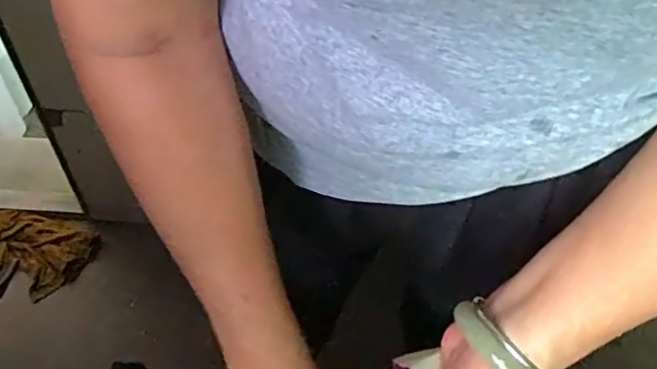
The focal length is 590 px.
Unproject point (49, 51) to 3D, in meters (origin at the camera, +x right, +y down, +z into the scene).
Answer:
(-0.517, -0.247, 1.067)

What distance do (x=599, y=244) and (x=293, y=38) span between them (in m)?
0.193

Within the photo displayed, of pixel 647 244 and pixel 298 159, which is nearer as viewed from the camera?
pixel 647 244

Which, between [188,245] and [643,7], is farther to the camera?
[188,245]

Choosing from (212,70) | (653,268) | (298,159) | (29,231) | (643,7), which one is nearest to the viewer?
(643,7)

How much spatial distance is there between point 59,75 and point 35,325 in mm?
569

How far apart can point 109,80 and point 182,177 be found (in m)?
0.069

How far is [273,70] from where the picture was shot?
0.326m

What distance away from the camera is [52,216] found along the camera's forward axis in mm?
1380

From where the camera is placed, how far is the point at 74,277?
1.326m

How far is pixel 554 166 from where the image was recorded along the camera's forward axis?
320 millimetres

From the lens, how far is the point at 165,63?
31.0cm

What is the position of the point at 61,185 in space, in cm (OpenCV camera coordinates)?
(-90.9, 0.3, 193.7)

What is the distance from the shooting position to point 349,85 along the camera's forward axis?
11.22 inches

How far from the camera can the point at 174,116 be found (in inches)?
12.85

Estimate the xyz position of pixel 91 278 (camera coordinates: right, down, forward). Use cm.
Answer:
(-56.4, 22.4, 135.1)

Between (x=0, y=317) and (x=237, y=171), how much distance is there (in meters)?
1.153

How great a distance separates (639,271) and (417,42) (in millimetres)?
182

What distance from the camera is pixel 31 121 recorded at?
199.7 cm

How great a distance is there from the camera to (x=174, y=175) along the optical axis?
33.6cm

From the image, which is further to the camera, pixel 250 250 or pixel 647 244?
pixel 250 250

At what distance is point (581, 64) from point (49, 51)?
1.060 m

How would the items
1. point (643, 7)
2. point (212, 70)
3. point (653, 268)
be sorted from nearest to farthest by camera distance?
point (643, 7) → point (653, 268) → point (212, 70)
